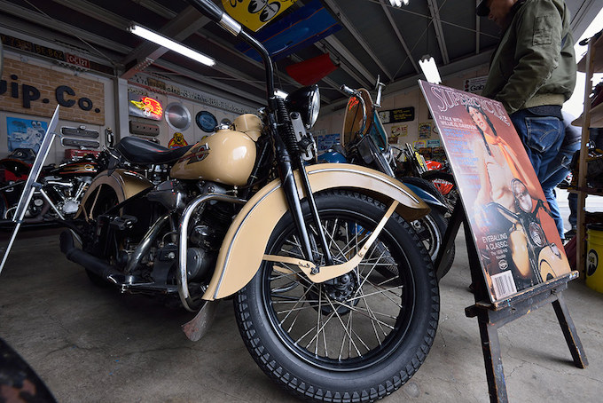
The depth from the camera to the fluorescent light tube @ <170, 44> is 417.9 centimetres.
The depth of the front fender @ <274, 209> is 101.2 centimetres.
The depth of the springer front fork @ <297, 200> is 100.7 centimetres.
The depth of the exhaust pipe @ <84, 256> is 143.3 centimetres.
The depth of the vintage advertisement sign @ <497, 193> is 102.7 centimetres.
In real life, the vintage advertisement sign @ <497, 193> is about 69.9 centimetres long.
